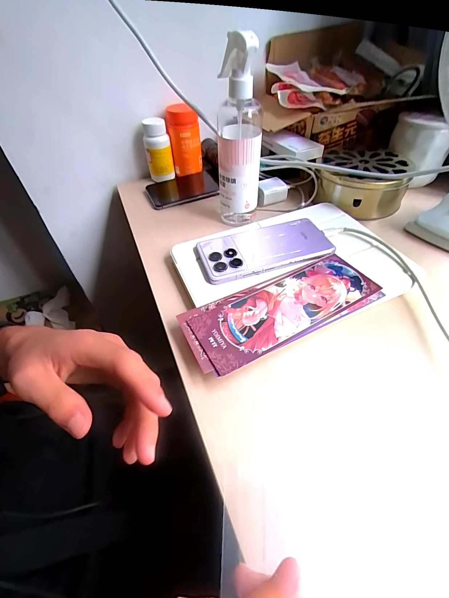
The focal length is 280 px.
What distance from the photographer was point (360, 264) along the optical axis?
0.328 m

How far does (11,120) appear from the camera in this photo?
1.321ft

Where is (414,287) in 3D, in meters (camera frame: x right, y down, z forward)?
(0.206, -0.012, 0.299)

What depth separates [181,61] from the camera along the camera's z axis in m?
0.369

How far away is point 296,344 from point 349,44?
0.546 meters

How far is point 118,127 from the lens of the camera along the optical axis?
0.439 metres

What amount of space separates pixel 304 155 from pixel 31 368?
436mm

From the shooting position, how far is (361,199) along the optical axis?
384 mm

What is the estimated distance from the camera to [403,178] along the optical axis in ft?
1.206

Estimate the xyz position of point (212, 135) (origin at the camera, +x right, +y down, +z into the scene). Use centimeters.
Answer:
(-2.1, -28.6, 48.3)

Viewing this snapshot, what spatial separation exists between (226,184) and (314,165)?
13.3 centimetres

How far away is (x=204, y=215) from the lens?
0.426 m

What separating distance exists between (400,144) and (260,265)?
0.316 meters

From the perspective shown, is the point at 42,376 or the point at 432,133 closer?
the point at 42,376

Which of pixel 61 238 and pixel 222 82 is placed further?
pixel 61 238

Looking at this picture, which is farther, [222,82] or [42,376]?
[222,82]

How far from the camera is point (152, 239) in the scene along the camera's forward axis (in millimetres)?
399

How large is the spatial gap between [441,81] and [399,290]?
0.199 meters

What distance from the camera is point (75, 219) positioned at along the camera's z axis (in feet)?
1.775

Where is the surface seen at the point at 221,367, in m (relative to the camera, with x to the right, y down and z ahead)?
(-0.003, 0.059, 0.236)

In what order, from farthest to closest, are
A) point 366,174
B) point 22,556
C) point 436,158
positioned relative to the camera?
point 436,158 > point 366,174 > point 22,556

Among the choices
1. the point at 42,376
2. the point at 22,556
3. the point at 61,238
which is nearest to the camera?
the point at 42,376

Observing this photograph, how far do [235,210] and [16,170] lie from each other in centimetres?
37.1
